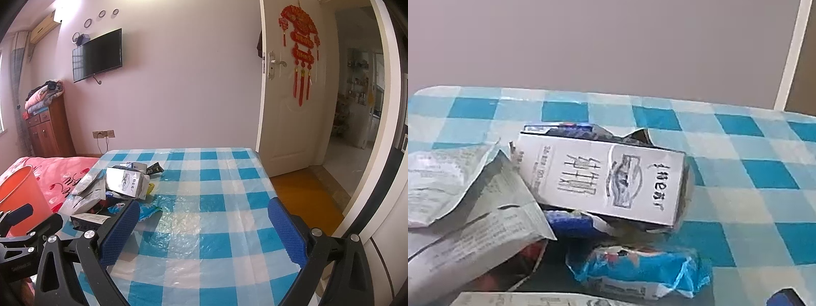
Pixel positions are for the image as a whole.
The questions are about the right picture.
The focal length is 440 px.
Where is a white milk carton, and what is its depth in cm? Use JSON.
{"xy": [604, 188], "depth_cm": 30.9}
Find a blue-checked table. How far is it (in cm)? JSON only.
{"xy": [799, 224], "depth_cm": 38.7}
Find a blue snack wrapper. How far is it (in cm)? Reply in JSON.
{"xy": [639, 270], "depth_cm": 28.7}
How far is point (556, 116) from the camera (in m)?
0.52
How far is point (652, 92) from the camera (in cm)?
160.1
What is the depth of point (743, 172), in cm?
45.4
